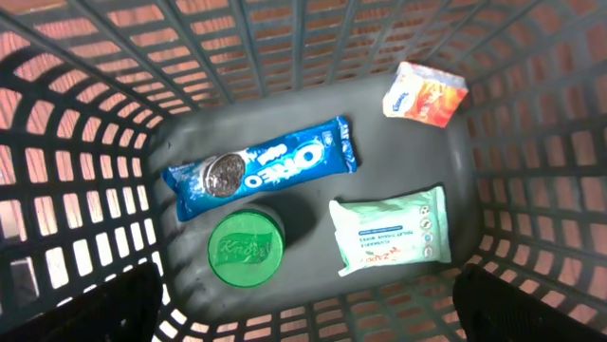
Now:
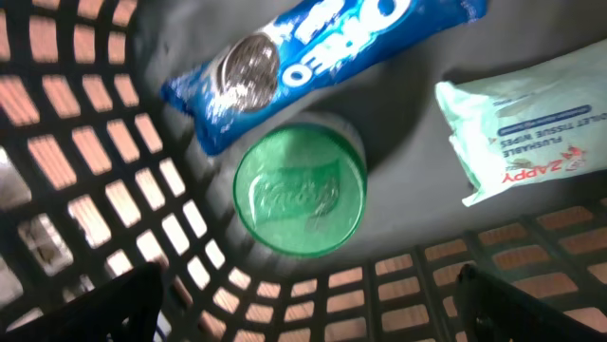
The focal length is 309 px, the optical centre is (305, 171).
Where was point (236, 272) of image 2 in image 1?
[177, 312]
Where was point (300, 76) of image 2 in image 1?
[255, 182]
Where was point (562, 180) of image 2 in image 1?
[390, 266]
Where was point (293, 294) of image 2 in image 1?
[218, 331]
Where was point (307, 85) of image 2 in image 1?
[258, 187]
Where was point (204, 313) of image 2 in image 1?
[152, 335]
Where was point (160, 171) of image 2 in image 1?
[144, 226]
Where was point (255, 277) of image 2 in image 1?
[190, 318]
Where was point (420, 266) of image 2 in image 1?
[309, 312]
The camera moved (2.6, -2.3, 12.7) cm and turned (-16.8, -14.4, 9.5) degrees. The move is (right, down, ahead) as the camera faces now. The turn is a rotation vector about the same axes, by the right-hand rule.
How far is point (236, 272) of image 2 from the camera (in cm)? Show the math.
Match in image 1: (177, 312)
Lens distortion: small
Corrected for the turn = (177, 312) rotated by (16.8, 14.4, -9.5) degrees = (282, 218)
Shift in y = 218 - 272 = -54 px
Pixels from centre = 218 - 171 = 47 px
Depth = (focal length * move down - pixels from centre * move ahead) / shift = (309 * (-2.3) - 47 * 12.7) / (-54) = (-710.7 - 596.9) / (-54) = -1307.6 / (-54) = 24.2 cm
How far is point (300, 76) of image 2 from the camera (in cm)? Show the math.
Match in image 1: (255, 182)
Lens distortion: small
Corrected for the turn = (255, 182) rotated by (16.8, 14.4, -9.5) degrees = (328, 92)
Shift in x = 328 - 300 = 28 px
Pixels from centre = 328 - 305 = 23 px
Depth = (focal length * move right - pixels from centre * move ahead) / shift = (309 * 2.6 - 23 * 12.7) / 28 = (803.4 - 292.1) / 28 = 511.3 / 28 = 18.3 cm
